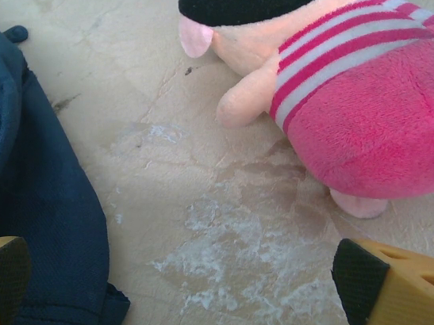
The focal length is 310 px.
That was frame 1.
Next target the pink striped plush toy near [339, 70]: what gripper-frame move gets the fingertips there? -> Right by 0.062 metres, up by 0.042 metres, forward by 0.054 metres
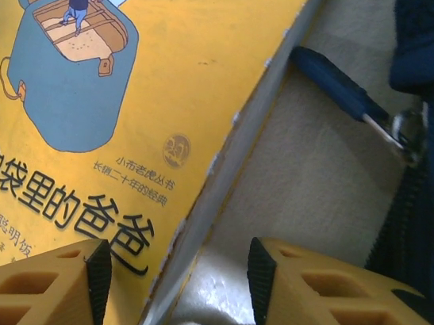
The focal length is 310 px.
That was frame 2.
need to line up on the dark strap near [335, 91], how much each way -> Right by 0.040 metres, up by 0.047 metres
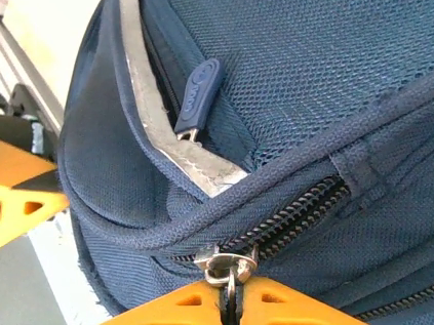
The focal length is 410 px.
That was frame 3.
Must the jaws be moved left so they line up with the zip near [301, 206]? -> No
